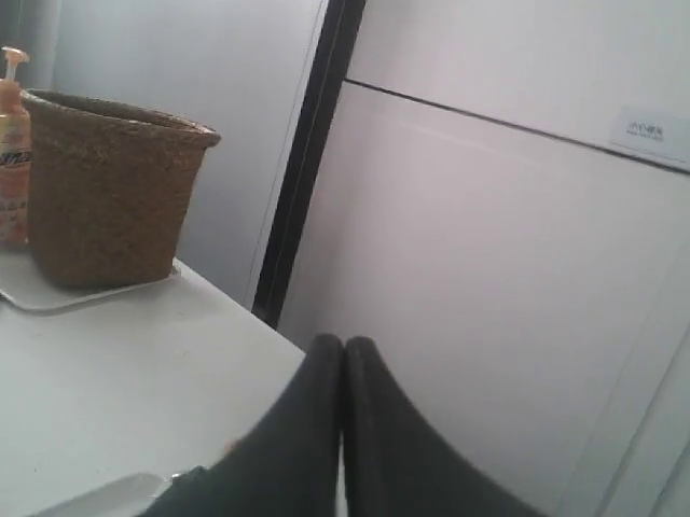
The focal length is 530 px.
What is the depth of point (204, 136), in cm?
67.4
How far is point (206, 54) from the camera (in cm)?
117.4
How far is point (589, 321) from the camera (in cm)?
79.0
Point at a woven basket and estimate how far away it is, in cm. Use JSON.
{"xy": [108, 194], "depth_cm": 64.4}
